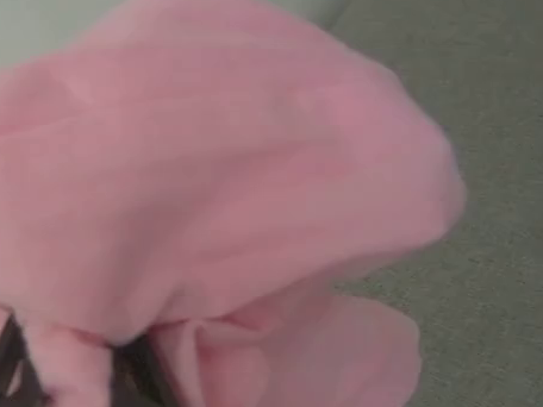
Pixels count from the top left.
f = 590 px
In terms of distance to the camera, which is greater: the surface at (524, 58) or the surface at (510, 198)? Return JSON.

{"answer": "surface at (524, 58)"}

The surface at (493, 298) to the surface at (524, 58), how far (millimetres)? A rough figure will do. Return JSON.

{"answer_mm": 197}

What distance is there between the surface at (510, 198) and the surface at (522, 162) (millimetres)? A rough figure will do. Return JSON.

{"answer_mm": 29}

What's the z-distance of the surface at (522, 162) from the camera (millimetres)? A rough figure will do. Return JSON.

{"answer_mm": 427}

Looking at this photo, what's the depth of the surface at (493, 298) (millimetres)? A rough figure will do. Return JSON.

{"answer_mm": 375}

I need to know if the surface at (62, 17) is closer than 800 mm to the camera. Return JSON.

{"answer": true}

